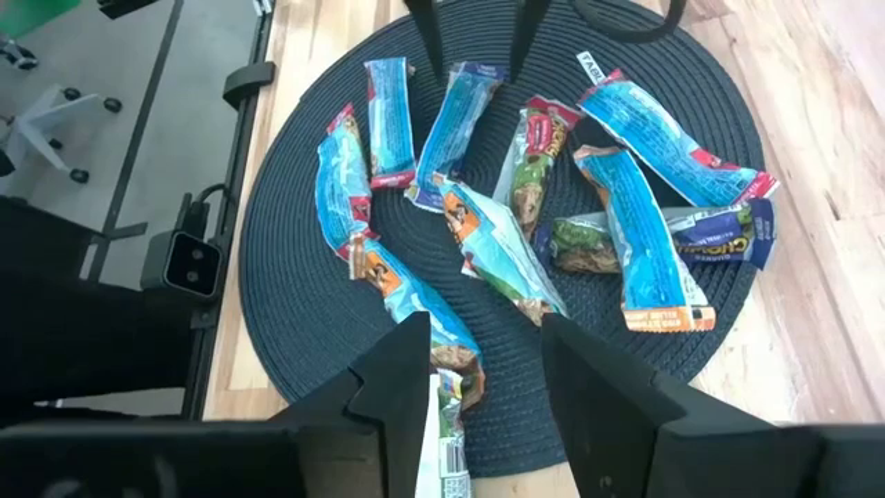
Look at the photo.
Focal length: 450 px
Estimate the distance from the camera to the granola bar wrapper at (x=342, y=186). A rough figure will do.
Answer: roughly 33 cm
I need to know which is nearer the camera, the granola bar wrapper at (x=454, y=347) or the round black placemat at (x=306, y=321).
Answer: the granola bar wrapper
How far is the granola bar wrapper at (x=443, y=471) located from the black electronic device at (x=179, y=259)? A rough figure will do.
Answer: roughly 24 cm
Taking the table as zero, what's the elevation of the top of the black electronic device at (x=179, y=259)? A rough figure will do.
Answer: roughly 5 cm
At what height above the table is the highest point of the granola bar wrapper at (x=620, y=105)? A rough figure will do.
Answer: roughly 3 cm
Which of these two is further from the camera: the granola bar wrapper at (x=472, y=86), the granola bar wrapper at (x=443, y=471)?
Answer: the granola bar wrapper at (x=472, y=86)
